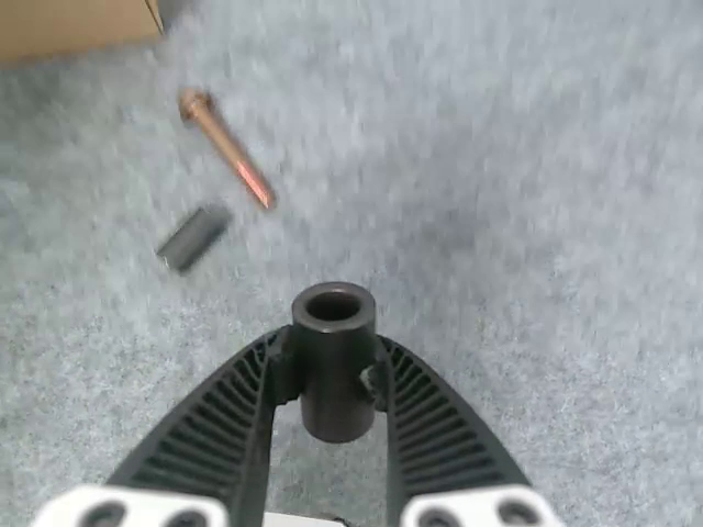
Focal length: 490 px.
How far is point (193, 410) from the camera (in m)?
0.096
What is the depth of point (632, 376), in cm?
27.8
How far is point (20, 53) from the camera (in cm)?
26.9
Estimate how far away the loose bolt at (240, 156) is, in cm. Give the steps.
Real span: about 7.4 cm
Edge pixels: (182, 90), (275, 196)
Span in pixels = sqrt((275 - 182)^2 + (196 - 90)^2) = 141 px
Distance from the camera = focal length * real span / span in pixels = 490 * 7.4 / 141 = 25.7 cm
